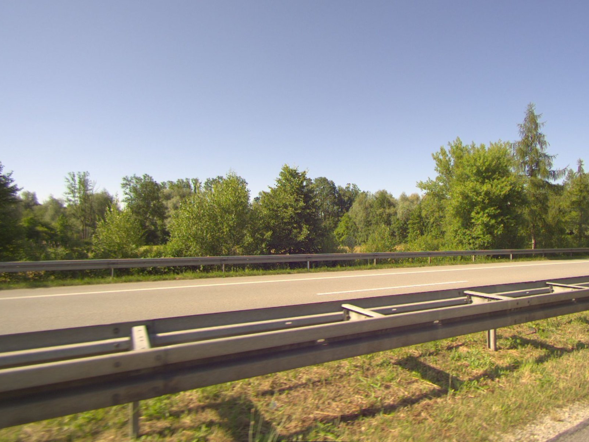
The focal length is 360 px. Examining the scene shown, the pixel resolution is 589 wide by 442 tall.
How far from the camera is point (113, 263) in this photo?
43.6 feet

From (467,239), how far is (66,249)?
85.1ft

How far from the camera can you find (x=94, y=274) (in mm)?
15042

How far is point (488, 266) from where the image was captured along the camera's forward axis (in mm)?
16743

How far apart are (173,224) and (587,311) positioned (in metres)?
14.5

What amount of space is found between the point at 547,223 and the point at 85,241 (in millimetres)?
33259

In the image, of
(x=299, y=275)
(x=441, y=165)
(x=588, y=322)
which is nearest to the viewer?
(x=588, y=322)

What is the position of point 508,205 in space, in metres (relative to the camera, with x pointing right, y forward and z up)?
(15.55, 25.40, 1.08)

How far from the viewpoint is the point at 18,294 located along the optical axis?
31.5 feet

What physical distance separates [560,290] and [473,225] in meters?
24.6

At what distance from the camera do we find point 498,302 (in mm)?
3809

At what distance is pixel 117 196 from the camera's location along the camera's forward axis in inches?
655

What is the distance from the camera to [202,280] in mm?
12309

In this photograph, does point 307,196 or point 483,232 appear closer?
point 307,196

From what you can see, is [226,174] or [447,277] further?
[226,174]

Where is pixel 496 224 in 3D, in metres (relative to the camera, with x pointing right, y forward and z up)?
(14.30, 24.88, -0.22)

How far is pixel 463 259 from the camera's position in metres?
21.5

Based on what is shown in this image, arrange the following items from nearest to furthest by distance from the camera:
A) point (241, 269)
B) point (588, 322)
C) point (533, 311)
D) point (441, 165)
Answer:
point (533, 311) < point (588, 322) < point (241, 269) < point (441, 165)

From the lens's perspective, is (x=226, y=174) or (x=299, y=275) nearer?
(x=299, y=275)

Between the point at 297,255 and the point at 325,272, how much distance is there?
85.8 inches

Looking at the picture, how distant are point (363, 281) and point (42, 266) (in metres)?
10.4

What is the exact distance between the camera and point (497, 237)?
96.5 ft

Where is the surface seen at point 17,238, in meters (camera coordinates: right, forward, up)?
(-11.57, 15.94, -0.73)
